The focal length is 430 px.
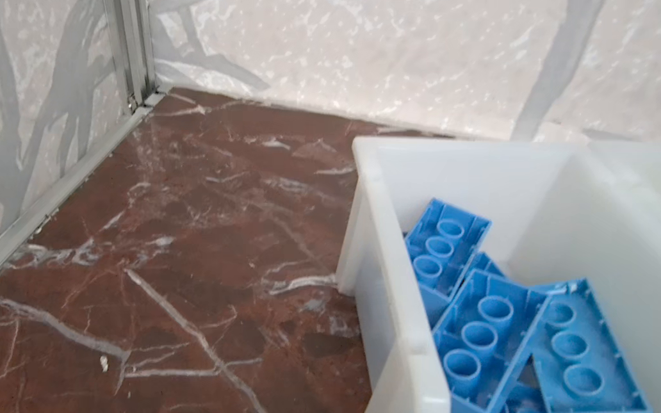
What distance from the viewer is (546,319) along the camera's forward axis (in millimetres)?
228

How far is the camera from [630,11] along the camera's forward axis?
1.315 feet

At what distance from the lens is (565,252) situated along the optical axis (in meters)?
0.261

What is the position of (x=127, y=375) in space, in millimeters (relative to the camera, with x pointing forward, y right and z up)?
(202, -105, -82)

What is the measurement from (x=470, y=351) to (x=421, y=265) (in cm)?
4.7

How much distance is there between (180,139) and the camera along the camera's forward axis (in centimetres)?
36.4

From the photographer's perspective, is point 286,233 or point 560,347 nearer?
point 560,347

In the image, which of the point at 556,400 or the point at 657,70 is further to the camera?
the point at 657,70

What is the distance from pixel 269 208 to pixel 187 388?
5.60 inches

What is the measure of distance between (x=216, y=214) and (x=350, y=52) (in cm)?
21.8

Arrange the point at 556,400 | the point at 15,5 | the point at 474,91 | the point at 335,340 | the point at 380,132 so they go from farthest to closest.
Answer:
the point at 474,91
the point at 380,132
the point at 15,5
the point at 335,340
the point at 556,400

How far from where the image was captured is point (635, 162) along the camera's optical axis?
0.269m

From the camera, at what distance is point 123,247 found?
10.38 inches

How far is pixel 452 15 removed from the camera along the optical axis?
16.25 inches

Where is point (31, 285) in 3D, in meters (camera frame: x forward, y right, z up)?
(0.228, -0.184, -0.045)

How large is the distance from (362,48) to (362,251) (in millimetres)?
254

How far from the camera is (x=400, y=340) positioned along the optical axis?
159mm

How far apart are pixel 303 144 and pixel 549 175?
0.183 meters

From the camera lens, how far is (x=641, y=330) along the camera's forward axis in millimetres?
215

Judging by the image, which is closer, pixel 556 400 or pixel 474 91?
pixel 556 400

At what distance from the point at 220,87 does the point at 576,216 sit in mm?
350

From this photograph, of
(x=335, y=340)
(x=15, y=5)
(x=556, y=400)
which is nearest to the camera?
(x=556, y=400)

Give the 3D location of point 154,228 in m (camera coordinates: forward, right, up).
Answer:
(0.282, -0.123, -0.014)
